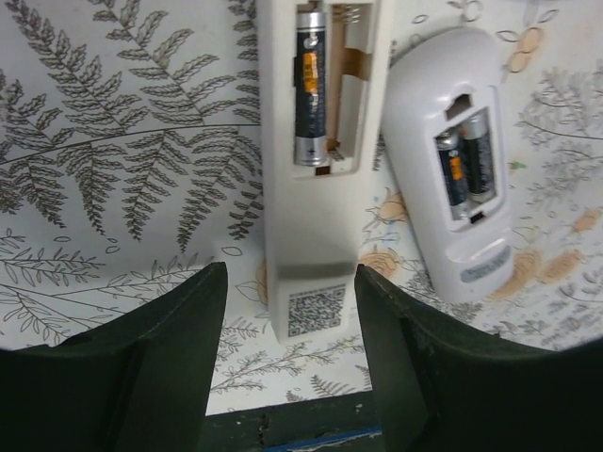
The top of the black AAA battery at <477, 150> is 2 cm above the work surface.
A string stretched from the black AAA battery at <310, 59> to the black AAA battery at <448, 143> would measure 6 cm.
